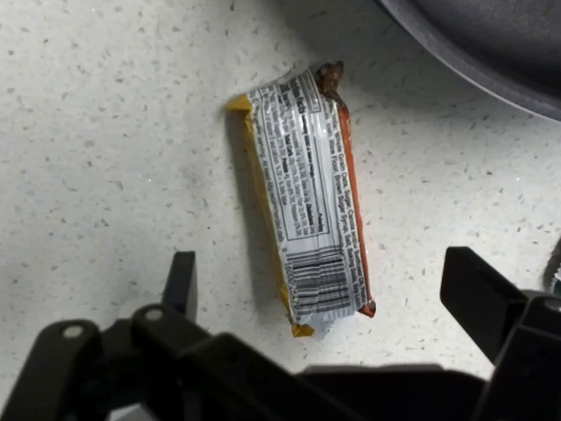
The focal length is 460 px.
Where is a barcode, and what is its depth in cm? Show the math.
Pixel: (317, 265)
Edge pixels: (294, 287), (347, 278)
Apparent size = sqrt((347 - 294)**2 + (287 - 278)**2) = 54 px
Actual size ~ 2.3 cm
Depth = focal length * actual size / apparent size = 460 * 2.3 / 54 = 19.6 cm
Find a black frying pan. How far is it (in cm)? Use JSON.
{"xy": [537, 46], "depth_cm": 17.9}
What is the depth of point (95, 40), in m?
0.187
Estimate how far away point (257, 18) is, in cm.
18.5
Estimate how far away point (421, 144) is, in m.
0.205
